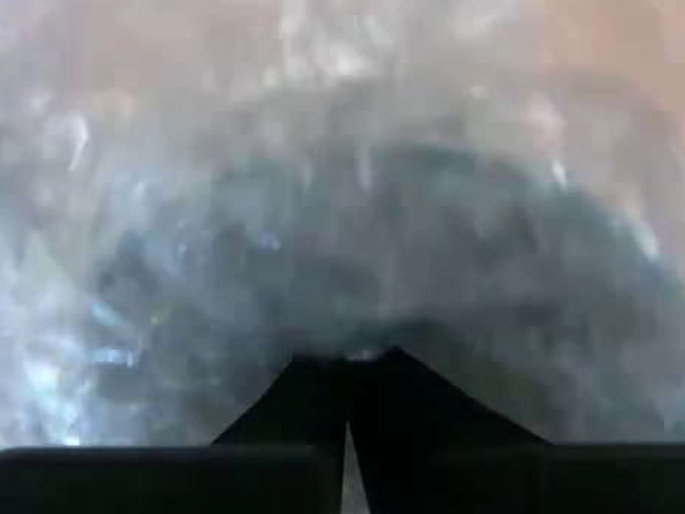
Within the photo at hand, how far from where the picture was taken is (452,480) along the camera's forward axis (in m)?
0.052

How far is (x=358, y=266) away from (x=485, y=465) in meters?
0.062

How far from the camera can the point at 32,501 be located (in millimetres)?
33

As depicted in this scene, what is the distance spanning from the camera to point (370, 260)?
10.4 centimetres

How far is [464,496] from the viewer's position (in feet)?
0.162

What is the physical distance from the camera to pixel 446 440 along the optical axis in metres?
0.059

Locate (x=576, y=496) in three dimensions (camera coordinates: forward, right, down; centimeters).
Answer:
(3.6, 1.7, 1.7)

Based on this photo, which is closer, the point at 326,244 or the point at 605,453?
the point at 605,453

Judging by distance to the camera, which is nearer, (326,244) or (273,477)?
(273,477)

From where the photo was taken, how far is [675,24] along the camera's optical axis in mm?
151

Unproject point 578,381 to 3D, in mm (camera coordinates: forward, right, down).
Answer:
(114, 53, 28)

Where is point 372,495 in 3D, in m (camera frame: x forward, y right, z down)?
(0.084, 0.005, 0.041)

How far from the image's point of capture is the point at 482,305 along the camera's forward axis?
0.107 metres

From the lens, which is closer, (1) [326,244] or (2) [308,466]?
(2) [308,466]

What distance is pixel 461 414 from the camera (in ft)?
0.216

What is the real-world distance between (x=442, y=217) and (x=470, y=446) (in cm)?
5.6

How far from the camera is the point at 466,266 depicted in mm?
105

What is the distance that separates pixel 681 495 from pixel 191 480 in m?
0.035

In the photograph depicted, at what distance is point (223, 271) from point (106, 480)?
74 mm

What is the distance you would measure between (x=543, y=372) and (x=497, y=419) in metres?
0.053
